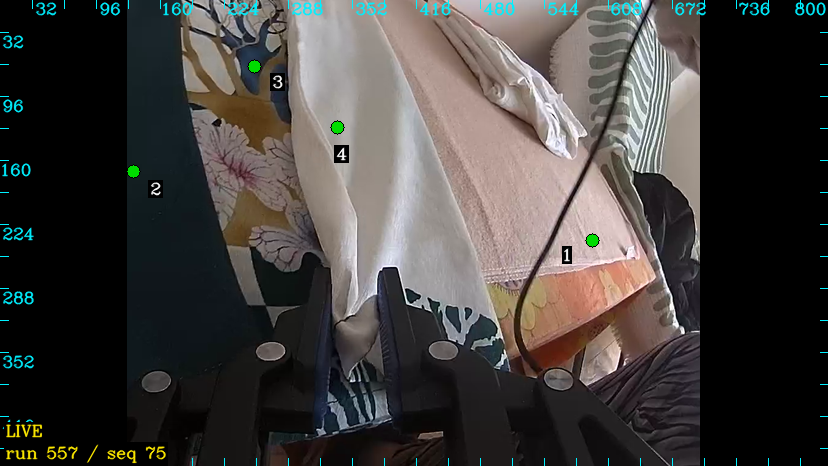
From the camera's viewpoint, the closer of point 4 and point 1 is point 4.
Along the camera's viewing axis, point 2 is 10.3 centimeters out.
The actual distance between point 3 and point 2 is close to 10.1 centimeters.
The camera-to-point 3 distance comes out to 17.4 centimeters.
